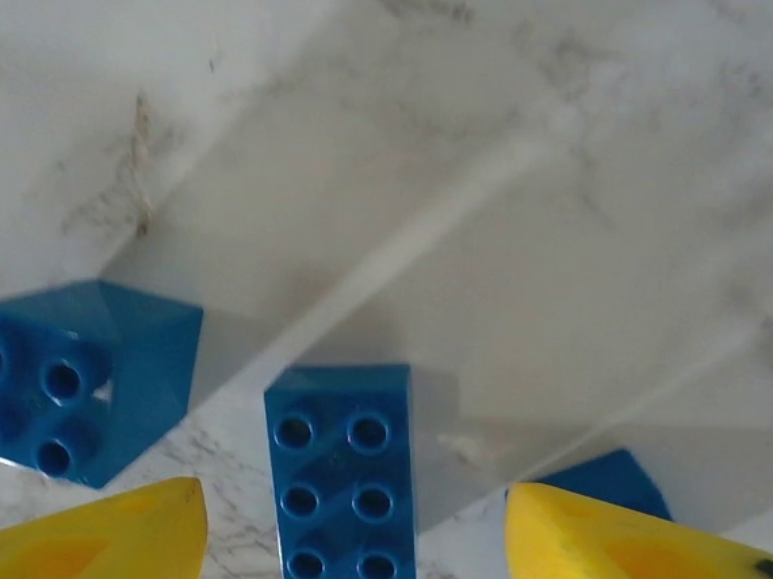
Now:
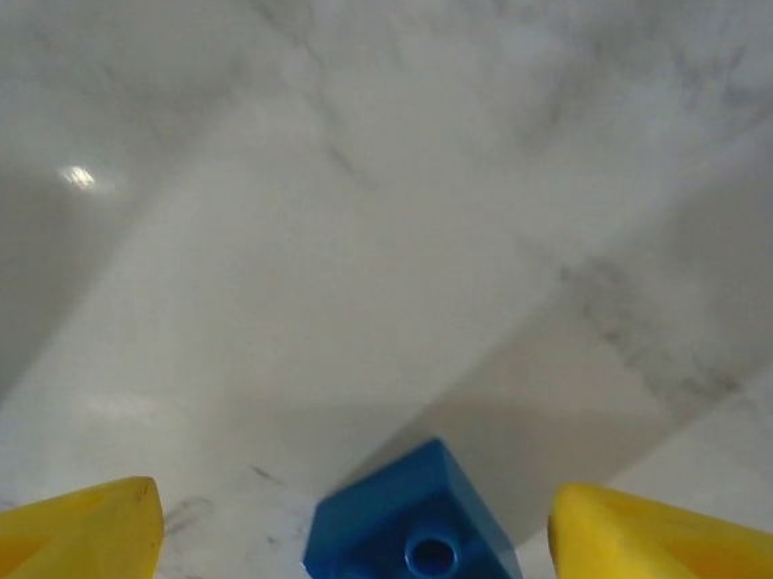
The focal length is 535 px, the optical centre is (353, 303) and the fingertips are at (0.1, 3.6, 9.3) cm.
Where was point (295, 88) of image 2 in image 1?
[560, 138]
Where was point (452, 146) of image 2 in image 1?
[688, 203]
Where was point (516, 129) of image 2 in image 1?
[748, 195]
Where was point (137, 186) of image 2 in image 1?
[406, 204]
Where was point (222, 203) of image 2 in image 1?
[479, 228]
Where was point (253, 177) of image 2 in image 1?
[510, 210]
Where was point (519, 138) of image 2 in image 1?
[749, 203]
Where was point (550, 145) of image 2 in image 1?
out of view
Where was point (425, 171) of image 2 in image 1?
[660, 221]
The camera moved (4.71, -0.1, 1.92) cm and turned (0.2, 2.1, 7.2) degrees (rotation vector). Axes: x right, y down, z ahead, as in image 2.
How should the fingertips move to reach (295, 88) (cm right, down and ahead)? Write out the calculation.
Match in image 1: (560, 138)
Lens distortion: small
Without the rotation = (560, 138) rotated by (-0.2, -2.1, -7.2) degrees = (516, 119)
Parallax in x = 516 − 295 = 221 px
Pixels from centre = 516 − 353 = 163 px
Depth = (focal length × move right − pixels from centre × move ahead) ÷ parallax = (535 × 4.71 − 163 × 1.92) ÷ 221 = (2519.85 − 312.96) ÷ 221 = 2206.89 ÷ 221 = 10.0 cm
Right of the camera = (x − centre x) × depth ÷ focal length = (295 − 353) × 10.0 ÷ 535 = -1.1 cm
Down from the camera = (y − centre y) × depth ÷ focal length = (88 − 303) × 10.0 ÷ 535 = -4.0 cm
From the fingertips = (right, down, depth) − fingertips = (-1.1, -4.0, 10.0) − (0.1, 3.6, 9.3) = (-1.2, -7.6, 0.7) cm
Would the fingertips close on that exact spot? no
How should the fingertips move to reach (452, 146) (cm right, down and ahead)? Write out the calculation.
Match in image 1: (688, 203)
Lens distortion: small
Without the rotation = (688, 203) rotated by (-0.2, -2.1, -7.2) degrees = (647, 168)
Parallax in x = 647 − 452 = 195 px
Pixels from centre = 647 − 353 = 294 px
Depth = (focal length × move right − pixels from centre × move ahead) ÷ parallax = (535 × 4.71 − 294 × 1.92) ÷ 195 = (2519.85 − 564.48) ÷ 195 = 1955.37 ÷ 195 = 10.0 cm
Right of the camera = (x − centre x) × depth ÷ focal length = (452 − 353) × 10.0 ÷ 535 = 1.9 cm
Down from the camera = (y − centre y) × depth ÷ focal length = (146 − 303) × 10.0 ÷ 535 = -2.9 cm
From the fingertips = (right, down, depth) − fingertips = (1.9, -2.9, 10.0) − (0.1, 3.6, 9.3) = (1.8, -6.5, 0.7) cm
Would the fingertips close on that exact spot? no
